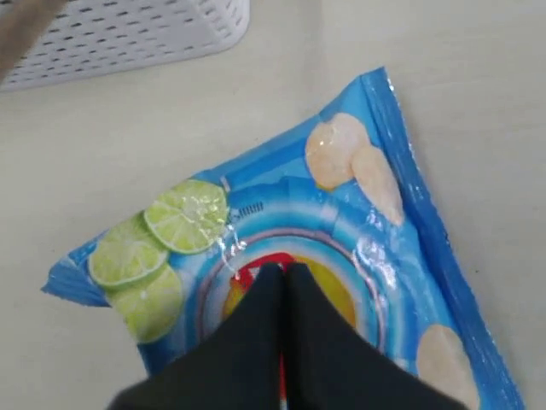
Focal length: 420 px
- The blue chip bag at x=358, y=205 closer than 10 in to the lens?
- Yes.
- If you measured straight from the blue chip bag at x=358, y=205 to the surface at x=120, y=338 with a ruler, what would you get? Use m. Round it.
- ~0.12 m
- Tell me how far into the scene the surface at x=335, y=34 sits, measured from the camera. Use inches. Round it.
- It's 7 in away.
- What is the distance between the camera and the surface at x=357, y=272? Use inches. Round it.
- The depth is 5 in.
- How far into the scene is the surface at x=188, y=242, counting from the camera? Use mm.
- I'd estimate 136 mm.
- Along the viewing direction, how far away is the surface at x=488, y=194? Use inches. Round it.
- 6 in, roughly.
